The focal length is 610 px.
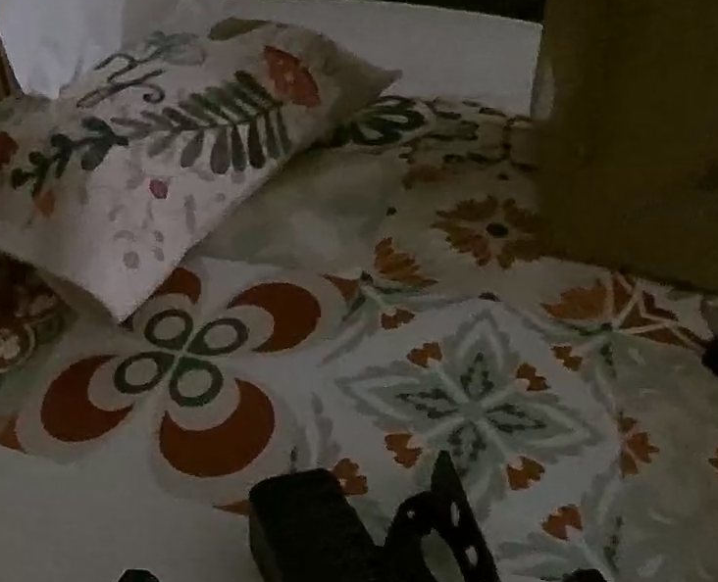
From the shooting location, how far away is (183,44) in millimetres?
229

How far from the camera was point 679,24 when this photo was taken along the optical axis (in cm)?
15.9

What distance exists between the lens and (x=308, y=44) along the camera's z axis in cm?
27.2

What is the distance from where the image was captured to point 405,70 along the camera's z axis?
0.405 m

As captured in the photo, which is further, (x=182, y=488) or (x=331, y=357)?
(x=331, y=357)

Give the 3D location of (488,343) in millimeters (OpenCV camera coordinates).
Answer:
(42, 16, 194)

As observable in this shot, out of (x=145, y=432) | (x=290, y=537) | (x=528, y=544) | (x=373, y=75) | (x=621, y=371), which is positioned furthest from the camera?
(x=373, y=75)

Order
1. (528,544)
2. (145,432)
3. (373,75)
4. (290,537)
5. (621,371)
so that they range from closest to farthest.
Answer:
(290,537) < (528,544) < (145,432) < (621,371) < (373,75)

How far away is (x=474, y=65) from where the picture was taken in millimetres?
425

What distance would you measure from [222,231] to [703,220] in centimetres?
18.7

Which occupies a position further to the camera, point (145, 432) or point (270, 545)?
point (145, 432)

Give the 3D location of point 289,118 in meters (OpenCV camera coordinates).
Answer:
(-0.029, -0.075, 0.252)

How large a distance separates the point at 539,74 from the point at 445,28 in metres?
0.258

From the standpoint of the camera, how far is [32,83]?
187 mm

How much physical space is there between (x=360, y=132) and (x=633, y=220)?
0.516 ft

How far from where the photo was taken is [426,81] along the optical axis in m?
0.387

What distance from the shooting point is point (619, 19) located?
0.164 meters

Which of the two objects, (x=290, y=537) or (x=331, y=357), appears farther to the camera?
(x=331, y=357)

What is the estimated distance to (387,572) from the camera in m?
0.109

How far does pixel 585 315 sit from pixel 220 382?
129mm

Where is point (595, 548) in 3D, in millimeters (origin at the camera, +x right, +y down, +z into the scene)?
(62, 64, 137)

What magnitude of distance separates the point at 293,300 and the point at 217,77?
98 millimetres

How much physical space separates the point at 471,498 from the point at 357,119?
0.239 metres
